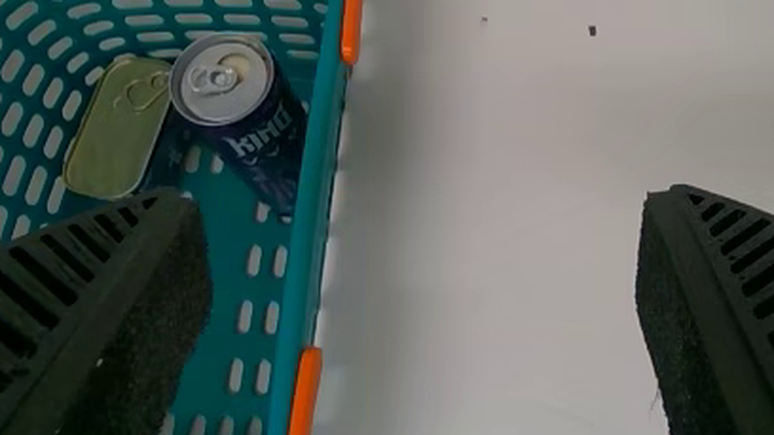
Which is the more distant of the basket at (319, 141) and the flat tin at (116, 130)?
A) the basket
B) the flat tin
B
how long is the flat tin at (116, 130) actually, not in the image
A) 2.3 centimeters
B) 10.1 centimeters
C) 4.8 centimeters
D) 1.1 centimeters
B
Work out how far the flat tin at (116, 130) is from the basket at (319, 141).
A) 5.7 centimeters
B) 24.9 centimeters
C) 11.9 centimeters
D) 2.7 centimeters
B
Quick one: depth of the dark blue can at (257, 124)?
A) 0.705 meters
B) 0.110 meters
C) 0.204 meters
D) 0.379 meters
D
